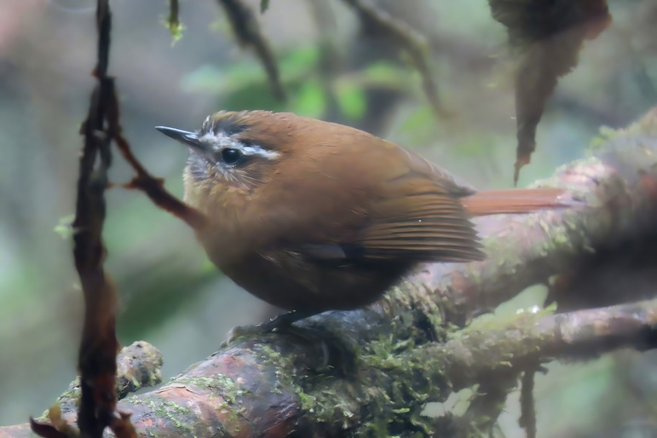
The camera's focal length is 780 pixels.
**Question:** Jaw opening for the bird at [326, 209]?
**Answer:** Something like 60 mm.

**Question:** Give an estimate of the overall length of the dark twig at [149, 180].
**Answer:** 35 mm or so.

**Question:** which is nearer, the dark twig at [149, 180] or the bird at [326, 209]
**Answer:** Going with the dark twig.

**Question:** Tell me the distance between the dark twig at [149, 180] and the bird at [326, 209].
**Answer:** About 68 mm apart.

